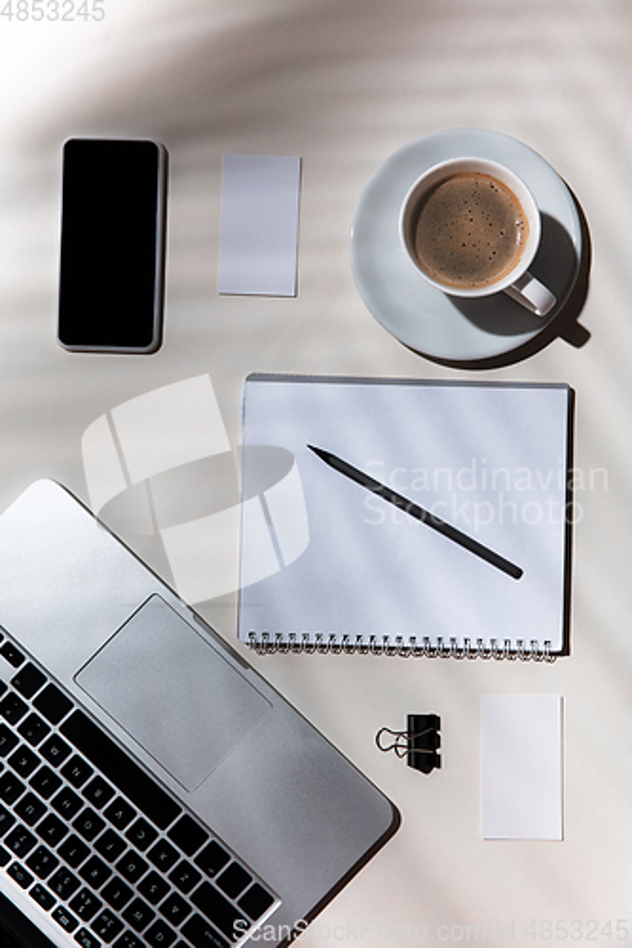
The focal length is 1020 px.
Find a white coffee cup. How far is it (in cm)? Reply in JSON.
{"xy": [524, 258], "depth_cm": 60.4}
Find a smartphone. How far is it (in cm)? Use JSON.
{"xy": [112, 245], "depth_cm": 65.4}
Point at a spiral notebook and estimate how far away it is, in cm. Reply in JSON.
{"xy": [388, 550], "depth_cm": 65.9}
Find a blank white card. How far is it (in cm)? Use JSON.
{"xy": [522, 766], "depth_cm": 65.2}
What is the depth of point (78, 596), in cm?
65.5
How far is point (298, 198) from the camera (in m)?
0.658
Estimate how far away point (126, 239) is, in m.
0.653
